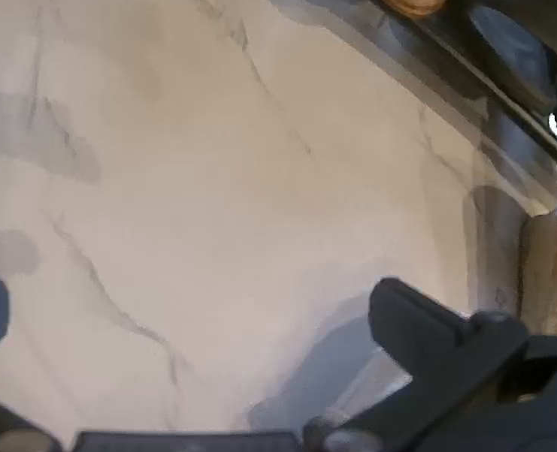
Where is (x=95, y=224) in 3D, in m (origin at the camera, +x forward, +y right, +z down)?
(0.253, -0.085, 0.000)

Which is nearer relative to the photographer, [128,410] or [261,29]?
[128,410]

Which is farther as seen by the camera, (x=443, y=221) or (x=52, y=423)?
(x=443, y=221)

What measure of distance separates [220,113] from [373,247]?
0.119m

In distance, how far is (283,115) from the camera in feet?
1.073

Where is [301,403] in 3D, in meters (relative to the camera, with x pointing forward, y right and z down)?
(0.277, 0.014, 0.091)

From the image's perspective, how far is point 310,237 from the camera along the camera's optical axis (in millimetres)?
310

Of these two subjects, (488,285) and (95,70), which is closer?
(95,70)

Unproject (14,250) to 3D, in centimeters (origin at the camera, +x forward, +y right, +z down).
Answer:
(23.0, -11.7, 1.3)

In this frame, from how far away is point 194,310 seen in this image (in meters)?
0.265

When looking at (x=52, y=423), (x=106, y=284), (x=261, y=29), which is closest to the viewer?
(x=52, y=423)

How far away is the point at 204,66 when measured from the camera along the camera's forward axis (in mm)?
311

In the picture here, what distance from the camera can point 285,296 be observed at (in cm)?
29.1

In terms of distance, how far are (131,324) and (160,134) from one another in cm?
10.1

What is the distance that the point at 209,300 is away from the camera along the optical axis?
0.270 meters

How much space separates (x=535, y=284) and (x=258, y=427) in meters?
0.229

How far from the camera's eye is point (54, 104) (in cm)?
25.9

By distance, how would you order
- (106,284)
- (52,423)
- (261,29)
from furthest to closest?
(261,29), (106,284), (52,423)

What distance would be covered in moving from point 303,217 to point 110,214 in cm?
10.8

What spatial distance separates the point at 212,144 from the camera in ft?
0.976

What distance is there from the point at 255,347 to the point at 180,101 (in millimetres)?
137

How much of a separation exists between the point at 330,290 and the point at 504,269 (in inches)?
6.20

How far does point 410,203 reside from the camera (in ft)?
1.169
